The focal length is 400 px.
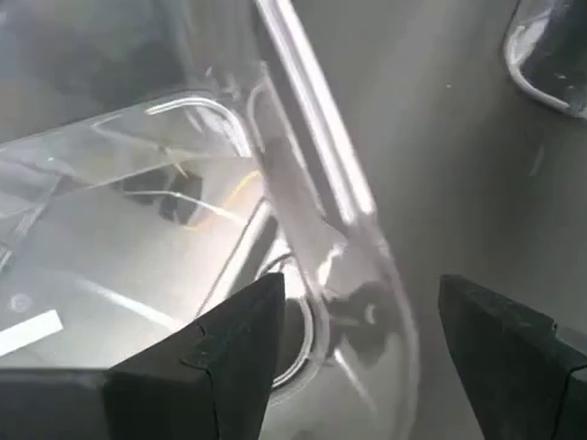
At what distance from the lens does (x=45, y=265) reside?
16.2 centimetres

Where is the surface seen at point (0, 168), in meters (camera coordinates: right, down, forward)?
(-0.119, -0.021, 0.173)

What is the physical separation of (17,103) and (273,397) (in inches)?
6.43

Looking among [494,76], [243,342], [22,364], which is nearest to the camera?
[243,342]

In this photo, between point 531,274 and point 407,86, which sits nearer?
point 531,274

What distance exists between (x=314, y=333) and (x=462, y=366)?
0.07 m

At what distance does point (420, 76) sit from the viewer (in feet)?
0.58

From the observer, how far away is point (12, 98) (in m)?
0.18

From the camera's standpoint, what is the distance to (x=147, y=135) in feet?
0.57

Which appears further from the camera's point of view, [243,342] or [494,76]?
[494,76]

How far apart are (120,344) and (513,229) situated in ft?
0.53

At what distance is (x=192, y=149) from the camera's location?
172 millimetres

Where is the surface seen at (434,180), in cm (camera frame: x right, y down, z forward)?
(6.1, -1.7, 16.6)

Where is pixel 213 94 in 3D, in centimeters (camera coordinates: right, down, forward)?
(-3.5, -5.5, 17.8)

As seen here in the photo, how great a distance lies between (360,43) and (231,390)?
166mm

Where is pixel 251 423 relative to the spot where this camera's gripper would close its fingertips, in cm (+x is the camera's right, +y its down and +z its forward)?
(-2.9, 2.0, -3.0)

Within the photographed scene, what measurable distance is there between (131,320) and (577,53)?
23.2 centimetres

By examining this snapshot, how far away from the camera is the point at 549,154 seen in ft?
0.55

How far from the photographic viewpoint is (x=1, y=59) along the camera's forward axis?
18.6cm

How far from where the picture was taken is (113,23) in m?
0.19

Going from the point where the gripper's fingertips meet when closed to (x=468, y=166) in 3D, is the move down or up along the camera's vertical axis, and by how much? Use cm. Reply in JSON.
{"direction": "up", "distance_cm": 4.3}

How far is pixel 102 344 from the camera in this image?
153mm

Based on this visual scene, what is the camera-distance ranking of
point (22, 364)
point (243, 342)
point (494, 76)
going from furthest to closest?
point (494, 76)
point (22, 364)
point (243, 342)

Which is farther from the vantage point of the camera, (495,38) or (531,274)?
(495,38)

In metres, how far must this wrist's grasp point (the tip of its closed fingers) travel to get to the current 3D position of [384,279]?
0.05

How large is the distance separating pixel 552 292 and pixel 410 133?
89mm

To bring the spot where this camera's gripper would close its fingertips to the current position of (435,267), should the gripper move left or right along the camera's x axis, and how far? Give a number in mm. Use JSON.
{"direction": "right", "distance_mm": 37}
